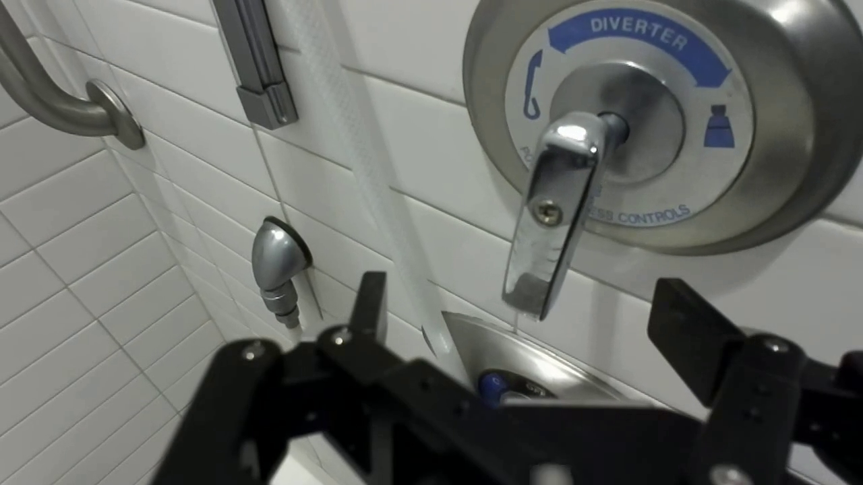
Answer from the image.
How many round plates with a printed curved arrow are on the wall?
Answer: Just one.
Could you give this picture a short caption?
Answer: Gripper facing a shower diverter control
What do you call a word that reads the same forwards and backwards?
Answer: A palindrome
Can you estimate how far the white hose @ (398, 222) is from the grab bar @ (74, 118)?
Answer: approx. 40.4 cm
which is deeper the slide bar @ (253, 60) or the thing @ (278, 259)
Answer: the thing @ (278, 259)
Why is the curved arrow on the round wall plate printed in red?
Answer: It's actually blue.
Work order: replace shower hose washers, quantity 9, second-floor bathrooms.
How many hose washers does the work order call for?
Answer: The work order calls for 9 hose washers.
